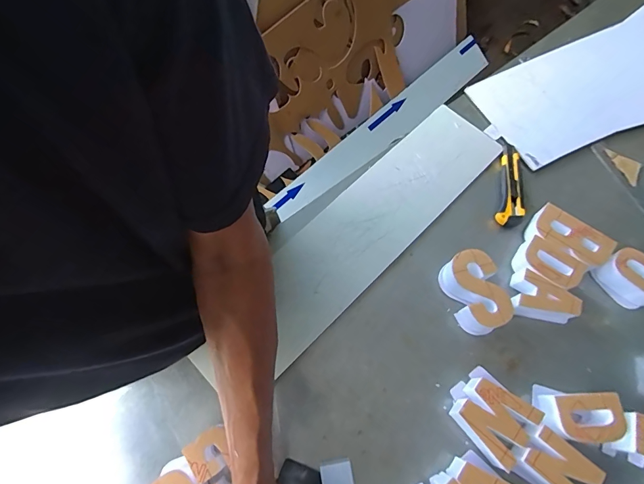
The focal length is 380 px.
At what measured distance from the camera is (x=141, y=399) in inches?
20.40

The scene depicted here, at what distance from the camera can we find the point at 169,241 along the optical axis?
11.16 inches

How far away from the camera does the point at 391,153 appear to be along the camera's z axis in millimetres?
665

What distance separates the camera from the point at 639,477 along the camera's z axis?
1.644ft

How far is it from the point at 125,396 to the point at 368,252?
400 mm

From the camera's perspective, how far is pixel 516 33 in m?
1.857

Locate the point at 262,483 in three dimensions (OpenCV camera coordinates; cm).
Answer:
(-5.6, 22.8, 36.1)

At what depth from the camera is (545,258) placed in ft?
1.839

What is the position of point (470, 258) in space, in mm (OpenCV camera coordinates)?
(215, 23, 556)

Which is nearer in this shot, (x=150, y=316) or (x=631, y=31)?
(x=150, y=316)

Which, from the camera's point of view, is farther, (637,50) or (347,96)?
(347,96)

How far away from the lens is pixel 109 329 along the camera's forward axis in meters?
0.308

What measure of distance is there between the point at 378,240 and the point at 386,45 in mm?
1184

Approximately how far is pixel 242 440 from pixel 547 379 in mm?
428

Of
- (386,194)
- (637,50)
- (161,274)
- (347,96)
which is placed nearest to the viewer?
(161,274)

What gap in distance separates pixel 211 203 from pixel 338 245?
1.163 feet

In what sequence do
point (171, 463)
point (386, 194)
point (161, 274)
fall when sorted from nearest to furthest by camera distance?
1. point (161, 274)
2. point (171, 463)
3. point (386, 194)

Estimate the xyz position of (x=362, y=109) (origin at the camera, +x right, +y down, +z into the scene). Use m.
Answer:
(0.167, -0.546, 1.578)

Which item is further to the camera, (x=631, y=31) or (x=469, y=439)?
(x=631, y=31)

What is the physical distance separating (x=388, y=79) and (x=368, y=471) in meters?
1.465

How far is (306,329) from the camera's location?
562 millimetres

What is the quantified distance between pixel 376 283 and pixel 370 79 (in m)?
1.195

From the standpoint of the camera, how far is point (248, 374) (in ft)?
1.123
